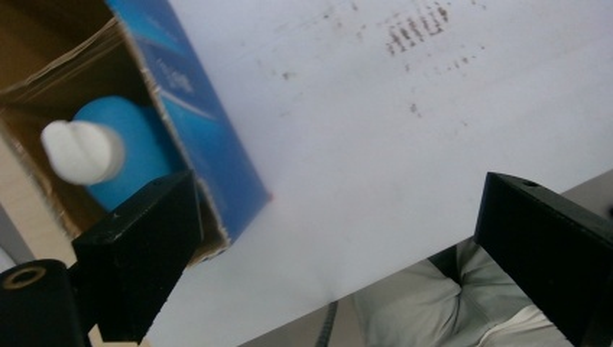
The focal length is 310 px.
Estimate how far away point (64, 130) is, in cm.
15.4
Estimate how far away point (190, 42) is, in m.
0.337
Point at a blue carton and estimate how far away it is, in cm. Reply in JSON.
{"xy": [181, 90], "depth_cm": 23.2}
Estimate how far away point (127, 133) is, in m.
0.182
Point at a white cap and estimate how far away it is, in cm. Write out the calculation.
Pixel: (81, 143)
Edge pixels: (83, 122), (83, 184)
Size in pixels = 184 - 122 = 62 px
True size: about 3.3 cm
Depth = focal length * true size / size in pixels = 310 * 3.3 / 62 = 16.5 cm
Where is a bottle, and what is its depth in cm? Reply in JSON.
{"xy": [112, 151], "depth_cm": 16.6}
